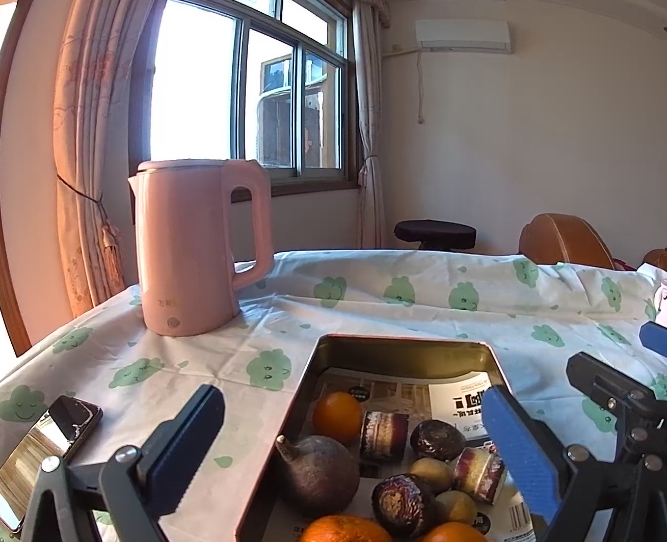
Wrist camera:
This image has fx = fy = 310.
Taking depth into account, what's the distance between the pink kettle at (192, 251) and the surface at (468, 204) (m)? Return JSON.
Answer:
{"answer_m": 2.40}
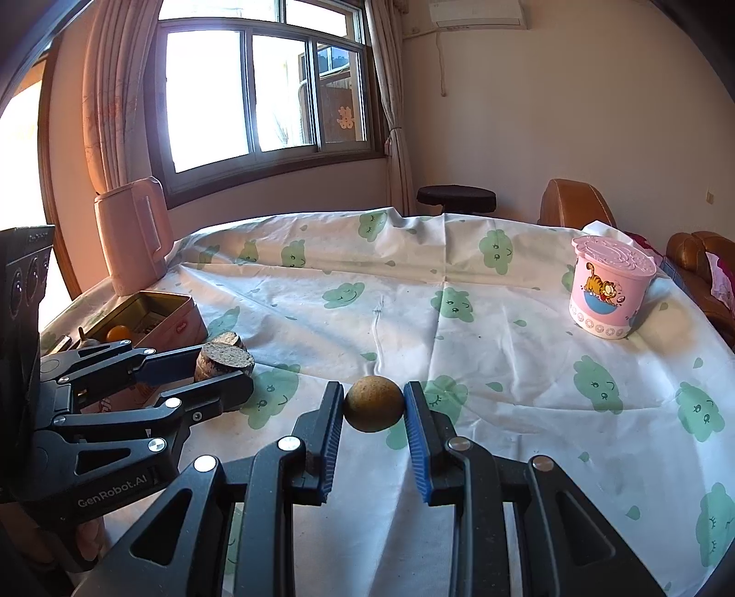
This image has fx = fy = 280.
Taking depth into account, what's the distance between the surface at (393, 90) and the small round tan fruit at (373, 403) (m)? Return JSON.
Answer:
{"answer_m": 2.41}
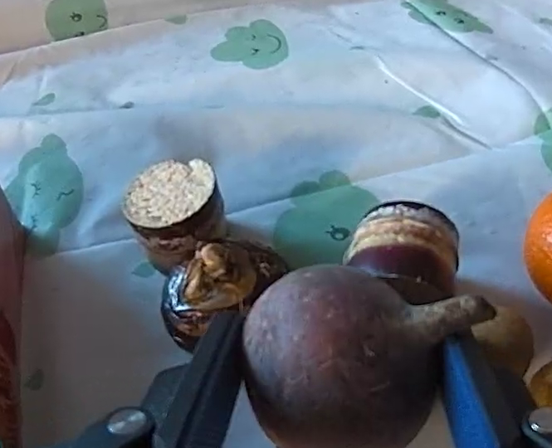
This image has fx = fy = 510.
Taking depth into account, what's the distance between the surface at (217, 253) and the surface at (413, 352) (m)? Return JSON.
Answer:
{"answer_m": 0.06}
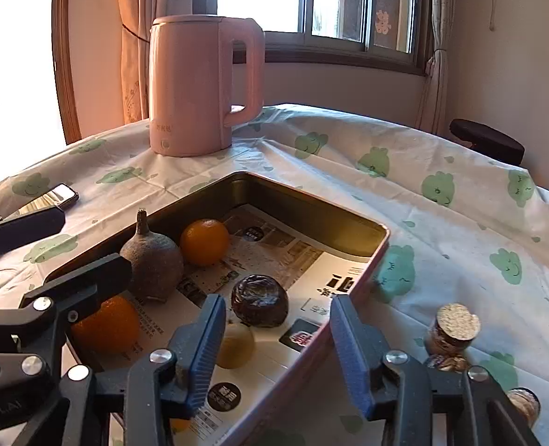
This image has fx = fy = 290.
Taking depth into account, what's the distance between the dark fruit at (260, 301) and the tin at (366, 274) (m)? Return JSON.
Answer:
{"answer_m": 0.06}
